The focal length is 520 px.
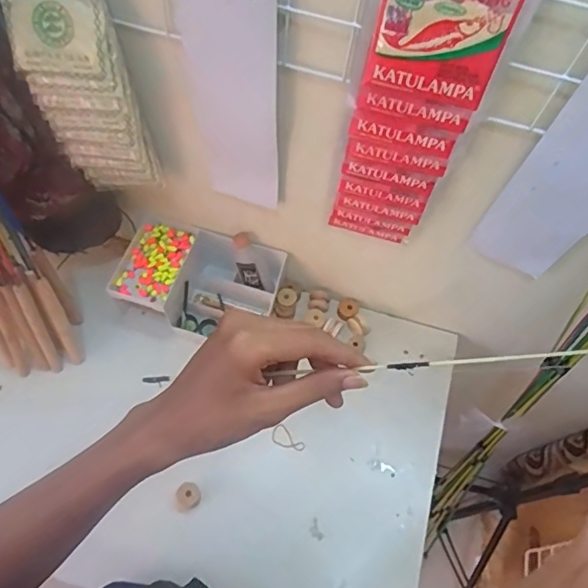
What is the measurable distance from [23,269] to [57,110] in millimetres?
219

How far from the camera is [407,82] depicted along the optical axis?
43.7cm

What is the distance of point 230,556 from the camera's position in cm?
69.5

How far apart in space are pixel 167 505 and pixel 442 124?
0.593 metres

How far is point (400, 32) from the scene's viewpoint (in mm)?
409

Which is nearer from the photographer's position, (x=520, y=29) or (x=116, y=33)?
(x=520, y=29)

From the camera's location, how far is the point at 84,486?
339 millimetres

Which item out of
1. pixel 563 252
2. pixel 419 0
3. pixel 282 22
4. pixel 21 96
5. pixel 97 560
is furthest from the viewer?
pixel 97 560

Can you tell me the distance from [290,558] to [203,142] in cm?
55.0

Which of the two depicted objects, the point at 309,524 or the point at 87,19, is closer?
the point at 87,19

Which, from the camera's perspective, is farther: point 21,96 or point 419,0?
point 21,96

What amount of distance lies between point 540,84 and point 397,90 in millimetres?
117

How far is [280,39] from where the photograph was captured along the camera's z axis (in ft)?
1.564

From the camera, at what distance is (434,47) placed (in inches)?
16.16

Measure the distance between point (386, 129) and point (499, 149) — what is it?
0.376 ft

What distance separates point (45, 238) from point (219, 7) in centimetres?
43.5

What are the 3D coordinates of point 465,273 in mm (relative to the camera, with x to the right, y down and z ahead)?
(242, -29, 739)

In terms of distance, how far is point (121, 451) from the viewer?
33.8cm

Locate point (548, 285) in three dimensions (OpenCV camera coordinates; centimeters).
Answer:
(31.4, -1.0, 64.2)

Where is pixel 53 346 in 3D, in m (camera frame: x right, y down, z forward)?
(-0.334, 0.073, 0.724)

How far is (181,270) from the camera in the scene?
2.521 ft

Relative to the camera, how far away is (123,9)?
1.633 feet

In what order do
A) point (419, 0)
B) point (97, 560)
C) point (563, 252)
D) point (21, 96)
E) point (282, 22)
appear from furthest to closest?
point (97, 560), point (563, 252), point (21, 96), point (282, 22), point (419, 0)
